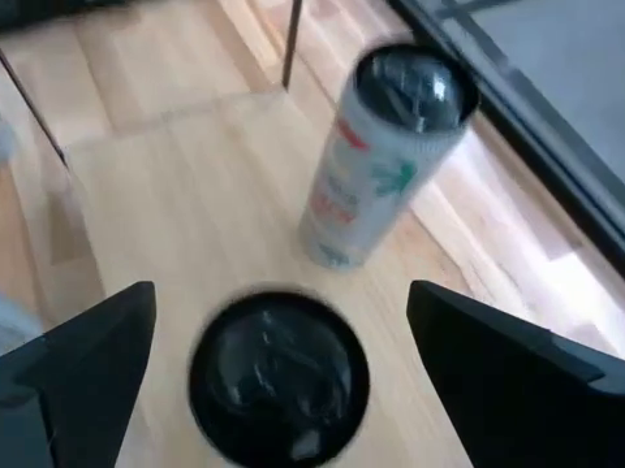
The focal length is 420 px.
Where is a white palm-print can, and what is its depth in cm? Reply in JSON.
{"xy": [384, 148], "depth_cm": 17.8}
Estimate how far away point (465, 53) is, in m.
0.444
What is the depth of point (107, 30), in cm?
46.3
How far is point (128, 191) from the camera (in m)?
0.326
